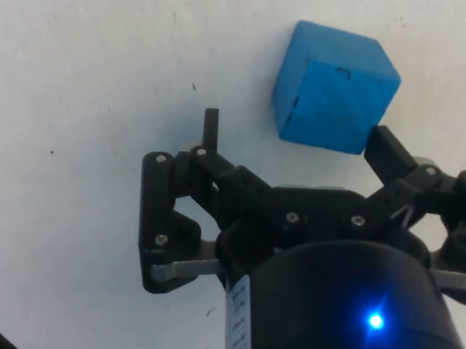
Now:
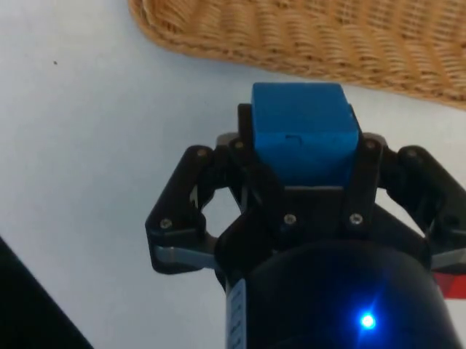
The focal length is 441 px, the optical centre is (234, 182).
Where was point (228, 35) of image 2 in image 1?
out of view
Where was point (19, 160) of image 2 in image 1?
out of view
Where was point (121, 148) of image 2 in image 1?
out of view
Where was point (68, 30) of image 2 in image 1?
out of view
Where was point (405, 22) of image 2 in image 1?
out of view
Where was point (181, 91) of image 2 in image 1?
out of view
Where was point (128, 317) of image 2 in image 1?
[56, 309]
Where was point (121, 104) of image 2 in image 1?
out of view
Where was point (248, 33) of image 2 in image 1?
out of view
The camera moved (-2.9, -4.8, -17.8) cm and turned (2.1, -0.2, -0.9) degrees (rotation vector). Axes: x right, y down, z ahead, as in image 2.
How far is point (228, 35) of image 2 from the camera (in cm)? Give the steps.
Match in image 1: out of view, so can't triangulate
Depth ≈ 30.9 cm
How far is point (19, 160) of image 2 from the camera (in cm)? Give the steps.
Match in image 1: out of view, so can't triangulate
Depth ≈ 44.4 cm
